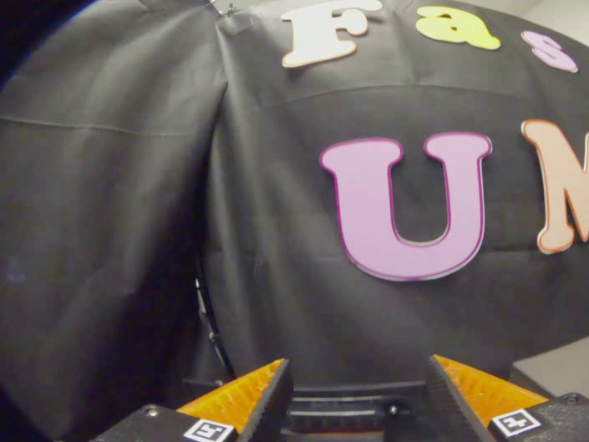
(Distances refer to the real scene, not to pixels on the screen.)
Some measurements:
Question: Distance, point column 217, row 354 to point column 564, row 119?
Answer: Just about 92 cm.

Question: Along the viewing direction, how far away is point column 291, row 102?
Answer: That's 53 cm.

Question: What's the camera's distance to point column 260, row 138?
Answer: Roughly 55 cm from the viewpoint.

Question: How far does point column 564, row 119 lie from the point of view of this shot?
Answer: Its depth is about 34 cm.

